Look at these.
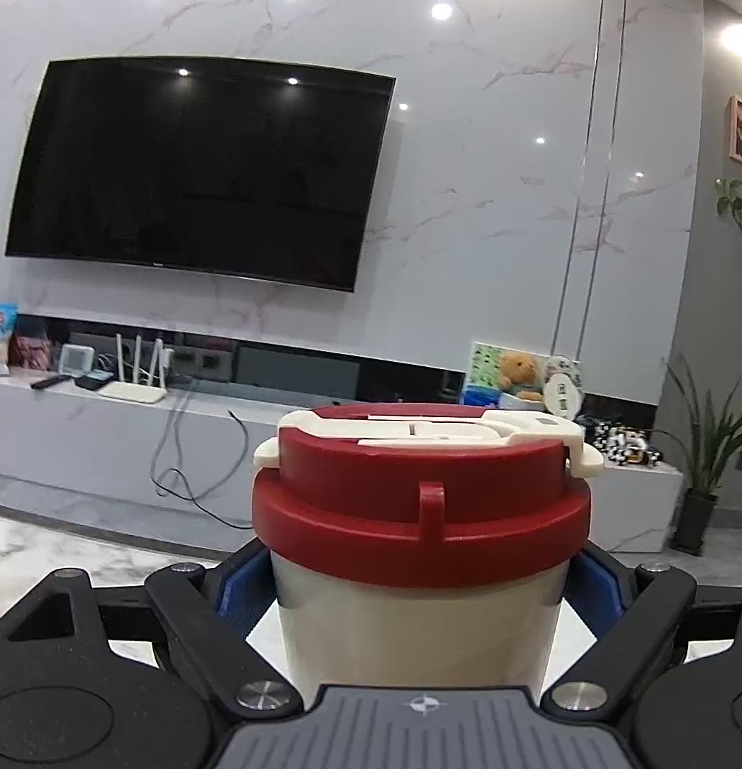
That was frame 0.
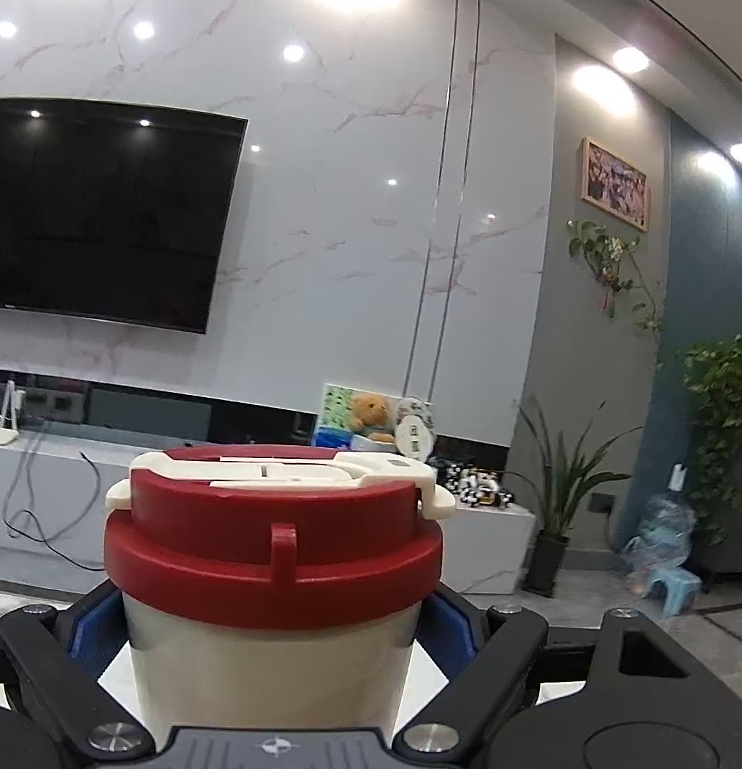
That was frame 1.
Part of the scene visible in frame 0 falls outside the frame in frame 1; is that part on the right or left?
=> left
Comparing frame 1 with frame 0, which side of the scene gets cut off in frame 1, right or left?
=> left
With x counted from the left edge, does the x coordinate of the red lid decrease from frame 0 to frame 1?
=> yes
